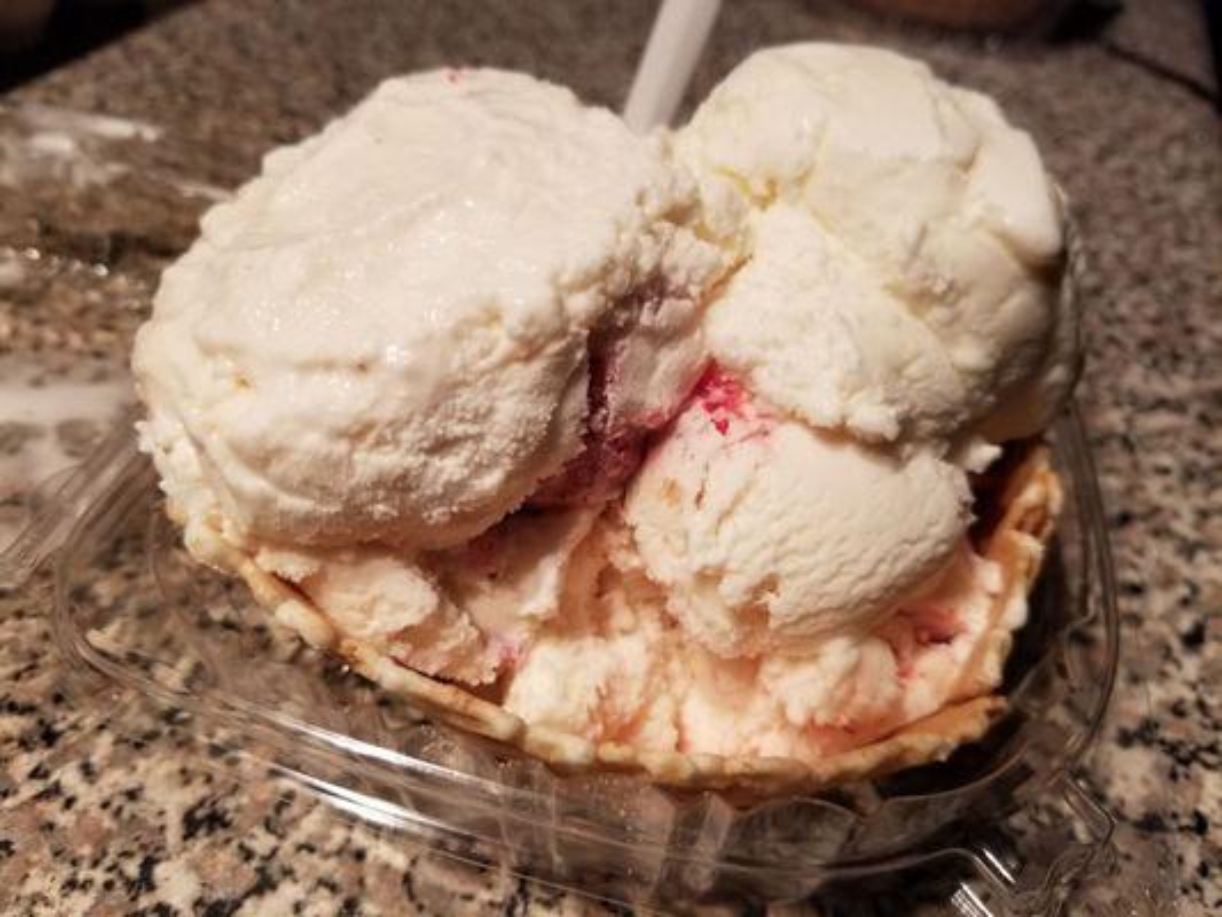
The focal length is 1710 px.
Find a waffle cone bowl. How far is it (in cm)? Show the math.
Position in the image: (755, 776)
Endpoints: (205, 562), (1009, 645)
Span in pixels = sqrt((1009 - 205)^2 + (645 - 562)^2) = 808 px
Actual span ≈ 11.0 cm
Depth = focal length * actual span / span in pixels = 1710 * 11.0 / 808 = 23.3 cm
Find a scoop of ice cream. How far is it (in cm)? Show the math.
Position in the image: (423, 315)
Endpoints: (152, 452), (684, 173)
Span in pixels = sqrt((684 - 152)^2 + (452 - 173)^2) = 601 px
Actual span ≈ 8.0 cm
Depth = focal length * actual span / span in pixels = 1710 * 8.0 / 601 = 22.8 cm
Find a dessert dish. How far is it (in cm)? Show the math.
Position in the image: (636, 409)
Endpoints: (141, 381), (1035, 436)
Span in pixels = sqrt((1035 - 141)^2 + (436 - 381)^2) = 896 px
Actual span ≈ 12.5 cm
Depth = focal length * actual span / span in pixels = 1710 * 12.5 / 896 = 23.9 cm
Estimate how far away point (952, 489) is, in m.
0.244
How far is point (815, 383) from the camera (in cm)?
23.4
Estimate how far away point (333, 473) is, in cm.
22.0
